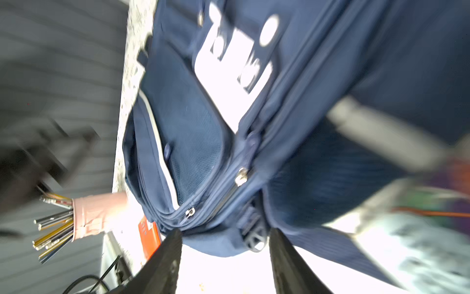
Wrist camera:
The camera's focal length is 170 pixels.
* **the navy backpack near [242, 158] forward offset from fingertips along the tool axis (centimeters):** 5.5
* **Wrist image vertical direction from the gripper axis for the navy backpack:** up
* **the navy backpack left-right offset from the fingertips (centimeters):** right: 1.0
